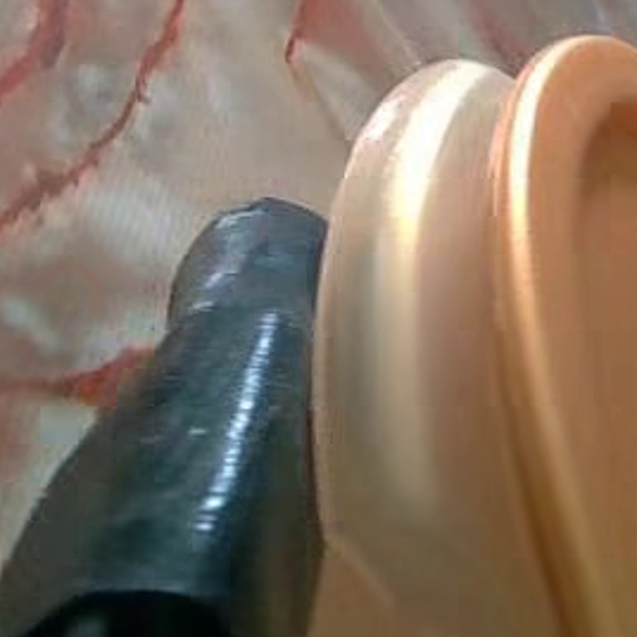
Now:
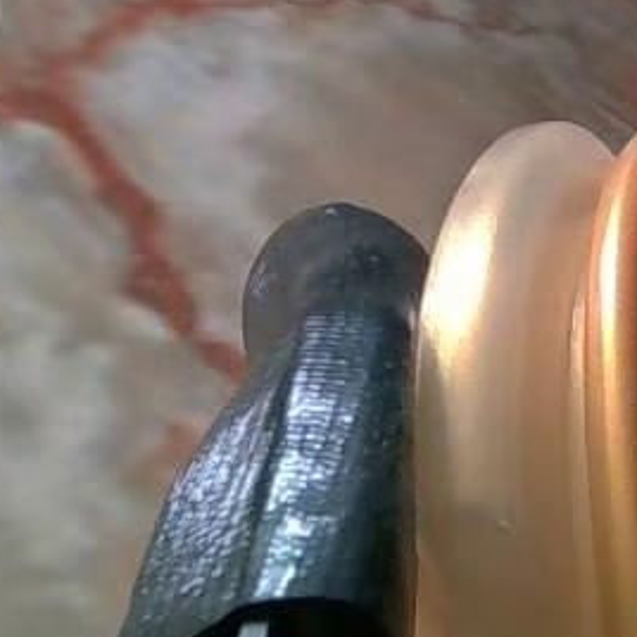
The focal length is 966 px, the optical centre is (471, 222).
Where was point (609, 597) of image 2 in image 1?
moved
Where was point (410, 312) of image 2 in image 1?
on the gripper
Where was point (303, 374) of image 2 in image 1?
on the gripper
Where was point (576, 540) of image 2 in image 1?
moved
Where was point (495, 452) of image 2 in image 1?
moved
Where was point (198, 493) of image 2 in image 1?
on the gripper
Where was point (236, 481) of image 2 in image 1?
on the gripper
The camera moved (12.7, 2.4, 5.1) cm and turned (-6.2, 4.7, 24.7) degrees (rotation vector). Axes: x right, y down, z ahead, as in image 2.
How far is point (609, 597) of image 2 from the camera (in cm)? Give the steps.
In image 1: it moved, so can't triangulate
Depth by eye ≈ 6.7 cm
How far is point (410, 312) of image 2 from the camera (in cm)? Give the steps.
In image 1: it moves with the camera, so can't triangulate
Depth by eye ≈ 8.1 cm
